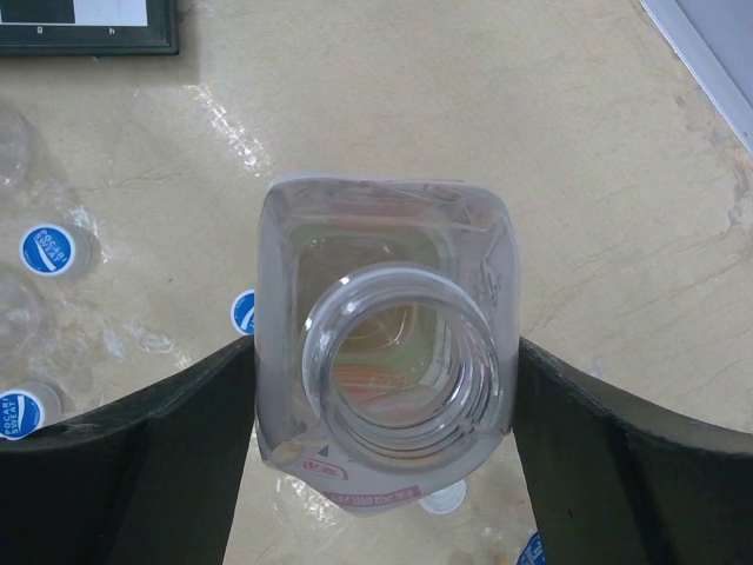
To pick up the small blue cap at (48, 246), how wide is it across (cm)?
roughly 2.9 cm
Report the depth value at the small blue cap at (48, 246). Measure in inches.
roughly 9.8 in
